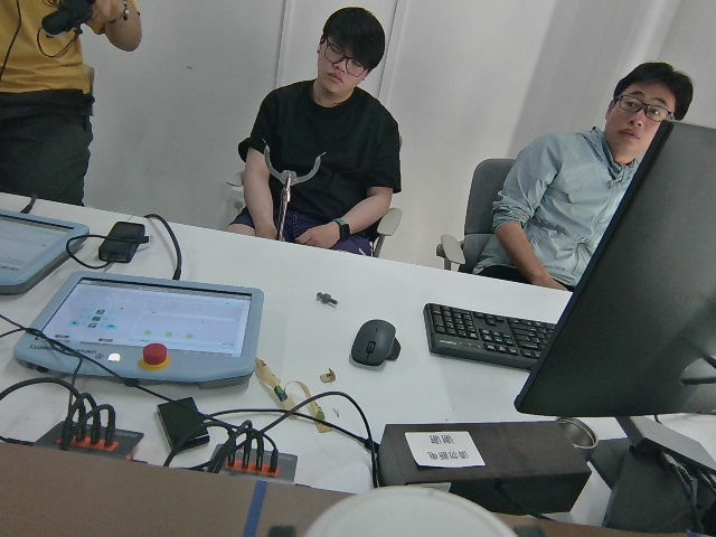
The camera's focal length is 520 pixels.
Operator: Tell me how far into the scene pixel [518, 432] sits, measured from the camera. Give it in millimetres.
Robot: 619 millimetres.
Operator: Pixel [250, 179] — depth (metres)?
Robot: 1.653 metres.
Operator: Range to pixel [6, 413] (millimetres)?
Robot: 588 millimetres.
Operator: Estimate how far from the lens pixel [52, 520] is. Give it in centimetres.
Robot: 38.4 centimetres.
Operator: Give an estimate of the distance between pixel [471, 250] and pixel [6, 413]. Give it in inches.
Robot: 52.7 inches.
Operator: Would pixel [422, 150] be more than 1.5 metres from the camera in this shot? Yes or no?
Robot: Yes.
